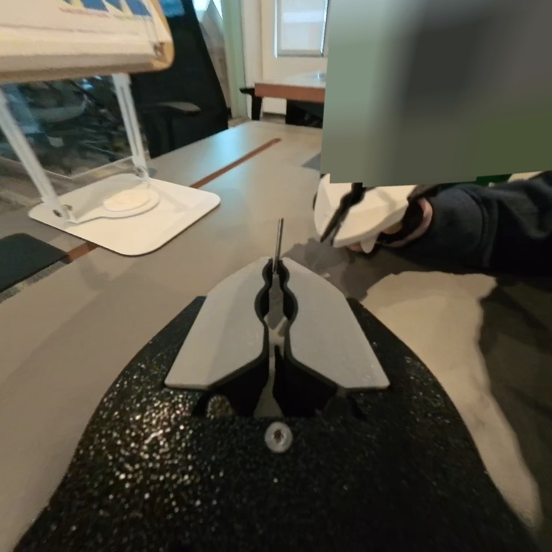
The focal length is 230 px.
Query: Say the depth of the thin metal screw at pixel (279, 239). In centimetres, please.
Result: 15.3 centimetres
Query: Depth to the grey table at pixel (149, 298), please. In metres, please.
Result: 0.218 metres
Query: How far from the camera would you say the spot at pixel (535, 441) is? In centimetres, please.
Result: 14.2 centimetres
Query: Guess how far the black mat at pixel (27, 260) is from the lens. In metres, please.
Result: 0.253 metres
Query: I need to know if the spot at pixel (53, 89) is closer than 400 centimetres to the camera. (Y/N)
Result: Y
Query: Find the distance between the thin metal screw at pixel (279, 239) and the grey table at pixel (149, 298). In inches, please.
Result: 5.7 inches
